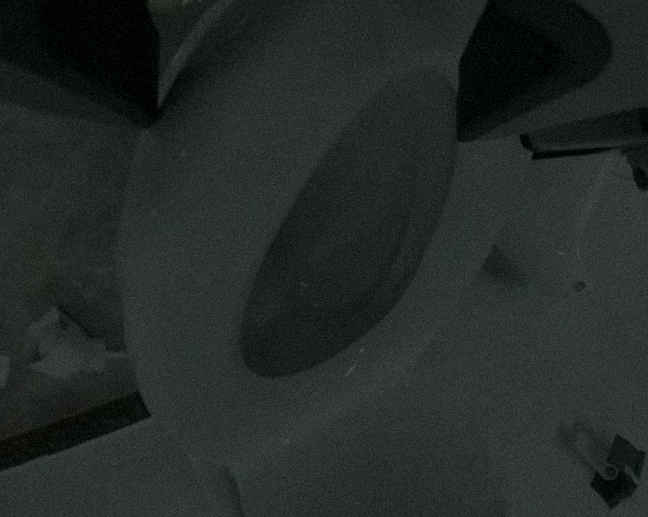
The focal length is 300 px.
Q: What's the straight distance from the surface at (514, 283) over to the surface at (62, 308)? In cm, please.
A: ~164.9 cm
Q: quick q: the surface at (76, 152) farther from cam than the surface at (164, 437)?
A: nope
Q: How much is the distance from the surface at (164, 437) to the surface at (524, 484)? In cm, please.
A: ~94.8 cm
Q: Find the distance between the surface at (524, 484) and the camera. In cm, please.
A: ~59.0 cm
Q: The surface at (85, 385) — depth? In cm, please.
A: ~58.3 cm
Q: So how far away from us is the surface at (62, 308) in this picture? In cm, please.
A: ~46.7 cm
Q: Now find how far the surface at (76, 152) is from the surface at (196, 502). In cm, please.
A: ~73.1 cm
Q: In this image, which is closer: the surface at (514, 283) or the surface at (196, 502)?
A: the surface at (196, 502)
